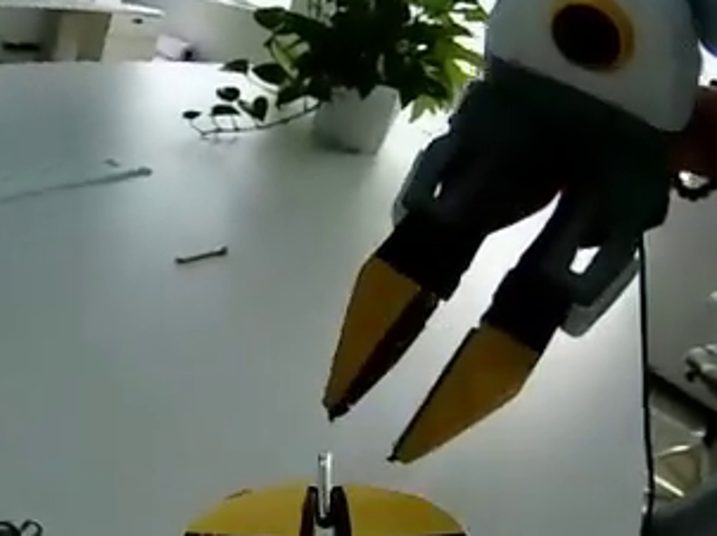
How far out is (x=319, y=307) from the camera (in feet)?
1.315

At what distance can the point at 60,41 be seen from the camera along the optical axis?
2886 millimetres

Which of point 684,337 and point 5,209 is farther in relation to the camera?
point 684,337

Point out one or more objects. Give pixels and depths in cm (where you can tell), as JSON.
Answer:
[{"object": "thin cotter pin", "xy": [328, 480]}, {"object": "spare cotter pin", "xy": [200, 252], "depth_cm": 40.9}]

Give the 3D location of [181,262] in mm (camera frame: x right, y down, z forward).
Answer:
(-142, -5, 388)

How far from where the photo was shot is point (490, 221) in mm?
163

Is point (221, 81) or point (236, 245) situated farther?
point (221, 81)

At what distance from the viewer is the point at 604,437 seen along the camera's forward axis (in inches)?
14.27

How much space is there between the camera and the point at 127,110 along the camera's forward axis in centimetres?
69.4

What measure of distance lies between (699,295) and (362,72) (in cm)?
206.4

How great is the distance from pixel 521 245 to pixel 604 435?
0.391m

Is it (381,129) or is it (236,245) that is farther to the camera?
(381,129)

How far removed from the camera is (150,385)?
0.876 ft

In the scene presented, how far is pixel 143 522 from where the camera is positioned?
19.2cm

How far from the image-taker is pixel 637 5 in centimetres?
11.3

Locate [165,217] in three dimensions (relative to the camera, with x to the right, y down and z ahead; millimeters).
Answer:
(-180, -48, 445)

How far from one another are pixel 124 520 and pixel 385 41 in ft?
2.416

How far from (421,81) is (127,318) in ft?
2.016
